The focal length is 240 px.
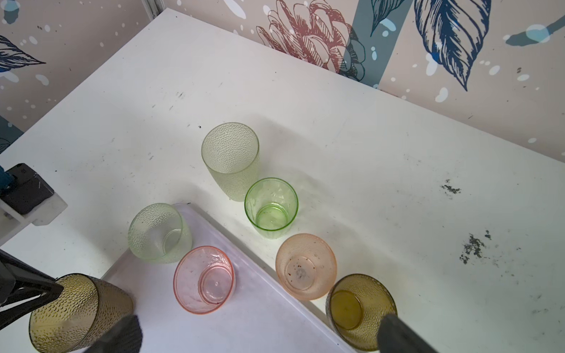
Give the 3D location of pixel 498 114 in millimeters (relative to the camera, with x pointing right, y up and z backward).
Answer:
(379, 102, -472)

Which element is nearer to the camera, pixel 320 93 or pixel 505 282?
pixel 505 282

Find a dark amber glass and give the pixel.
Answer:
(359, 311)

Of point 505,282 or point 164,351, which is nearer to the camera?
point 164,351

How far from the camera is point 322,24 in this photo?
509mm

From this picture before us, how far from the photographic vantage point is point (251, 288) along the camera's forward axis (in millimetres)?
348

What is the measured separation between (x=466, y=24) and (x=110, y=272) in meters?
0.653

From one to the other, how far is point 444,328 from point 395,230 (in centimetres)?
13.1

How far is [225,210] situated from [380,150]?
0.297 metres

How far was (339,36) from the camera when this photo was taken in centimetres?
50.9

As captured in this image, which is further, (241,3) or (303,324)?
(241,3)

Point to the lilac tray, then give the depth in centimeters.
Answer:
(252, 348), 31.5 centimeters

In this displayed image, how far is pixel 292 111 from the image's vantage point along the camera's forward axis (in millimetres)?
499

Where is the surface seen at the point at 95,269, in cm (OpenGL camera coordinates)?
(-30.0, -13.9, -35.4)

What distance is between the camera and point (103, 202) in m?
0.403

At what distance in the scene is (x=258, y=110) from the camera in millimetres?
499

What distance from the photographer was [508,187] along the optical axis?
433mm

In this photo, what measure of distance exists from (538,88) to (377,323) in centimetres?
42.4

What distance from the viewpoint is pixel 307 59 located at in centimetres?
58.2
